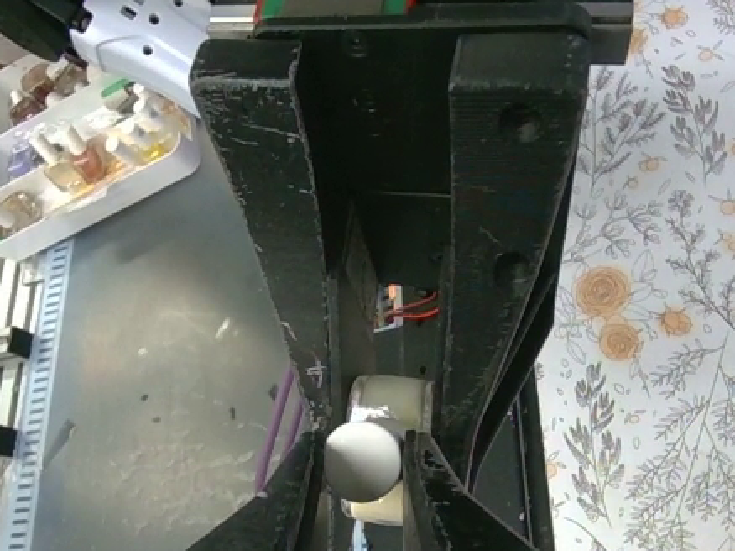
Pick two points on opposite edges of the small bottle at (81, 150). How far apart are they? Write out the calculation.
Physical span ≈ 6.2 cm
Edges: (66, 126), (100, 180)
Span in pixels = √((100 - 66)² + (180 - 126)²) = 64 px
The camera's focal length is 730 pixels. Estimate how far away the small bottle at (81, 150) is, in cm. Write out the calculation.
Distance from the camera = focal length × physical span / span in pixels = 730 × 6.2 / 64 = 70.7 cm
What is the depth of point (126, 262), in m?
0.748
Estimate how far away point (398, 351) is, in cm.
57.9
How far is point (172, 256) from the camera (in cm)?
72.5
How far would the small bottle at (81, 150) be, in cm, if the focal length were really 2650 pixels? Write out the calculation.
Distance from the camera = focal length × physical span / span in pixels = 2650 × 6.2 / 64 = 256.7 cm
